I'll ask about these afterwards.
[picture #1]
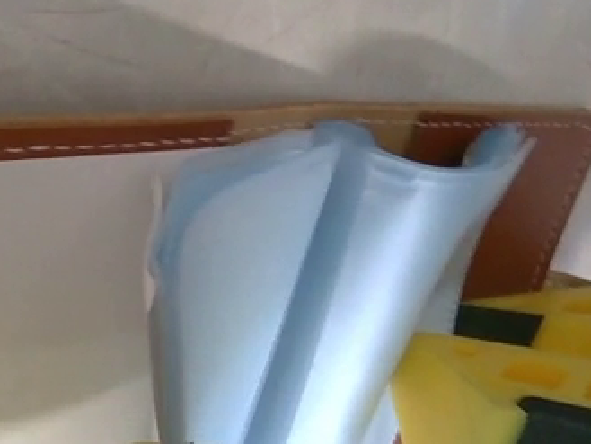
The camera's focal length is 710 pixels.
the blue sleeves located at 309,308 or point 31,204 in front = point 31,204
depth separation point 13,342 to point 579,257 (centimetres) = 10.0
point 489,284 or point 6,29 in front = point 6,29
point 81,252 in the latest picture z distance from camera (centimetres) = 9.7
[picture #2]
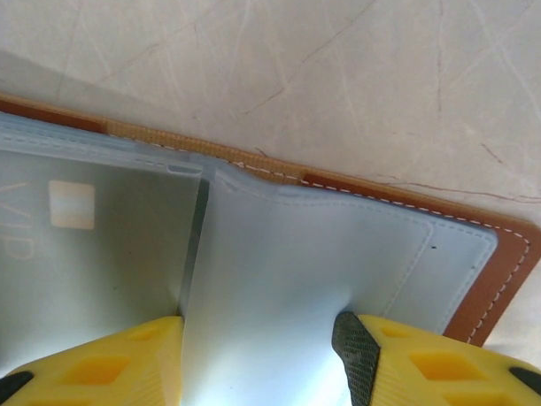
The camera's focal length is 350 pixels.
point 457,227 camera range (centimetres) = 7.7
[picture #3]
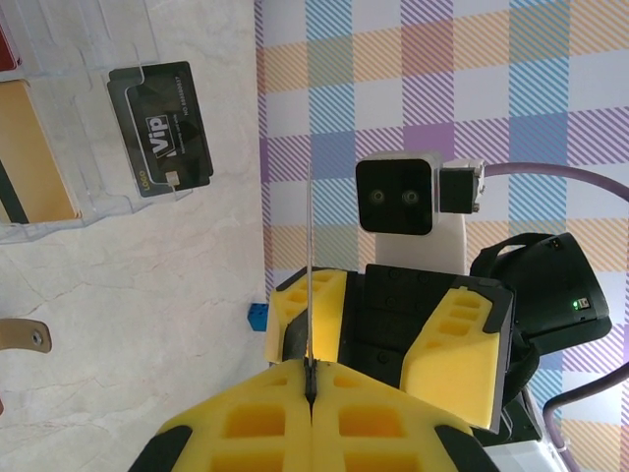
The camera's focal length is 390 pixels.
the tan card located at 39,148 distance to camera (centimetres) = 23.9
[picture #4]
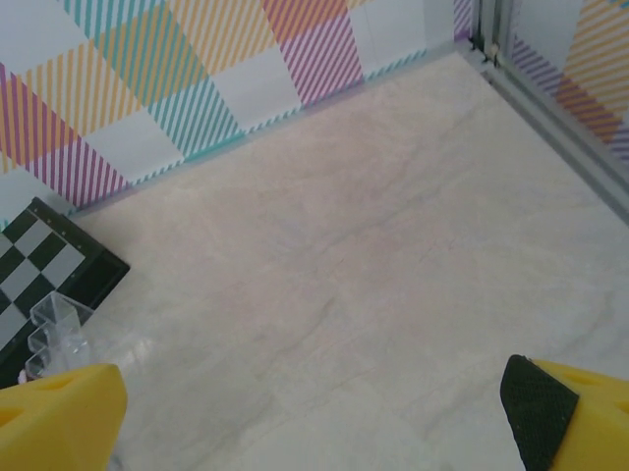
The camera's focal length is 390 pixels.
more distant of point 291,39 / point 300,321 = point 291,39
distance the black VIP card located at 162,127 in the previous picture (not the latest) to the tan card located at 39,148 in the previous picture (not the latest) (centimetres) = 8.0
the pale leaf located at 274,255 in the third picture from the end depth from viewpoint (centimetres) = 7.7
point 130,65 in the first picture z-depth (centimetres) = 9.1
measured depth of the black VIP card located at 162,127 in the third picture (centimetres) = 28.6
